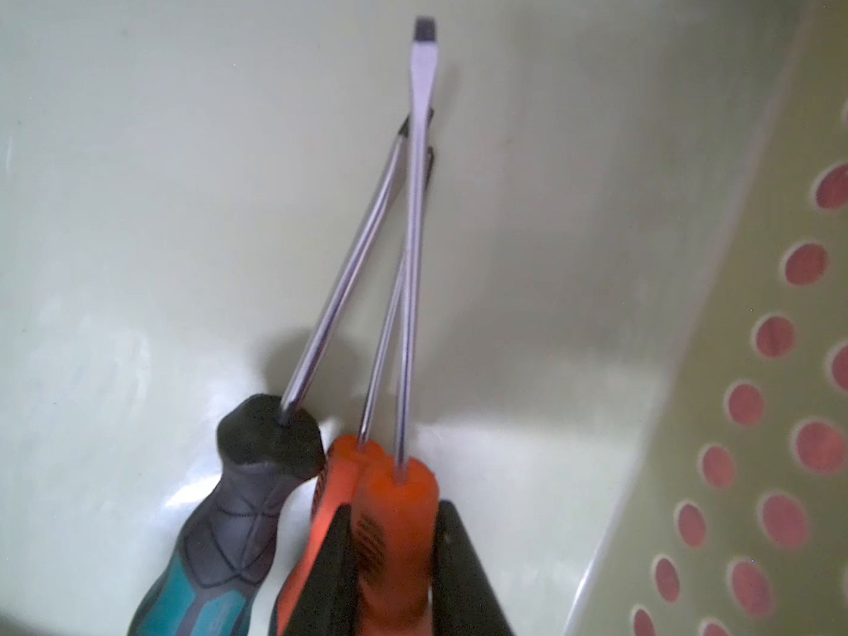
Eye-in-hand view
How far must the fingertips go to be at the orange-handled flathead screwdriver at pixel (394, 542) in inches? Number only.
0.8
